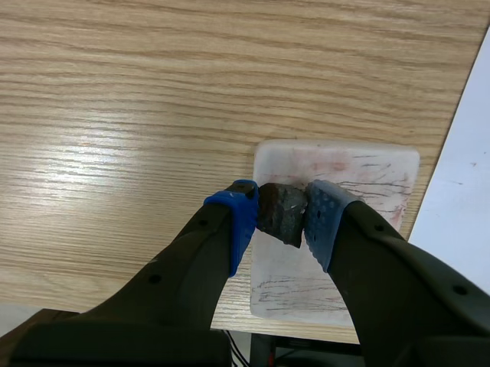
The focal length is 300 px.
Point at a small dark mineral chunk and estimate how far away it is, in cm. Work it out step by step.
Position in the image: (279, 214)
Opposite edges: (258, 211), (302, 217)
Span in the image = sqrt((302 - 258)^2 + (217 - 211)^2) = 44 px
True span ≈ 2.2 cm
Depth = focal length * true span / span in the image = 300 * 2.2 / 44 = 15.0 cm
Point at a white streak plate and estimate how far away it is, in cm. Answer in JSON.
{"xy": [367, 172], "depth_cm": 11.5}
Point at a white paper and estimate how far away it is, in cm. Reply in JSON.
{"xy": [467, 168], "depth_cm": 12.2}
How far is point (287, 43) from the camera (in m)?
0.105
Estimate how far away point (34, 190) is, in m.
0.148
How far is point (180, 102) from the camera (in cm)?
11.9
